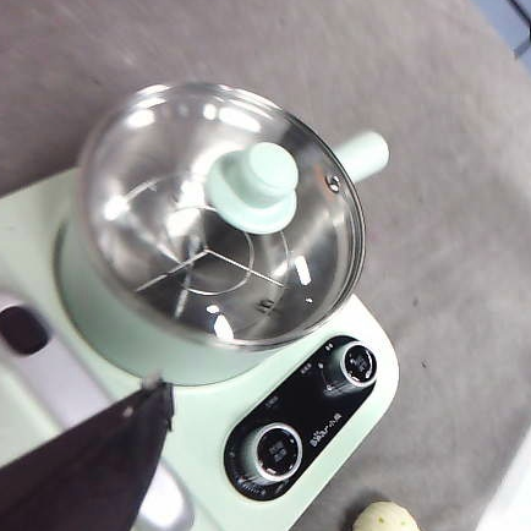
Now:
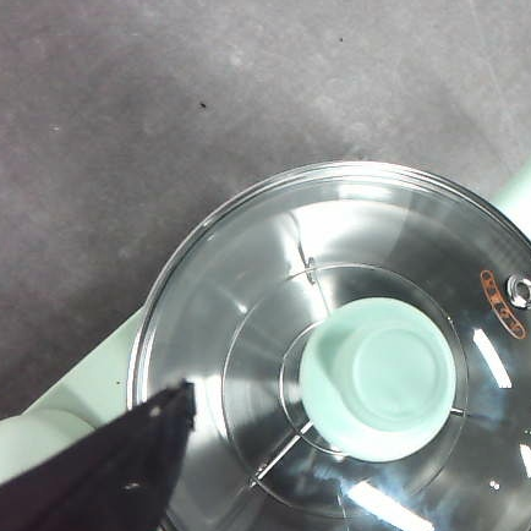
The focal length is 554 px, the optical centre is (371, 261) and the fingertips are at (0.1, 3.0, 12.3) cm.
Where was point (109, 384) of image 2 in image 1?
[5, 228]
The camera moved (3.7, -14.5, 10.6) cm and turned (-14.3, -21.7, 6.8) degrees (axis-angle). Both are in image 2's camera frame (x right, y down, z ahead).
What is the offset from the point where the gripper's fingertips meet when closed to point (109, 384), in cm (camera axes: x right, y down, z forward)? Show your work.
In image 1: (5, 228)
Lens distortion: small
Without the rotation = (5, 228) rotated by (14.3, 21.7, -6.8) degrees = (240, 127)
Parallax in y = 127 − 384 = -257 px
Pixels from centre = 127 − 261 = -134 px
Depth = (focal length × move down − pixels from centre × move ahead) / parallax = (554 × (-14.5) − (-134) × 10.6) / (-257) = (-8033 − (-1420.4)) / (-257) = -6612.6 / (-257) = 25.7 cm
Right of the camera ≈ -12.0 cm
Down from the camera ≈ 5.7 cm
From the fingertips = (right, down, depth) − fingertips = (-12.0, 5.7, 25.7) − (0.1, 3.0, 12.3) = (-12.1, 2.7, 13.4) cm
If I closed now, would that point be between the fingertips? no
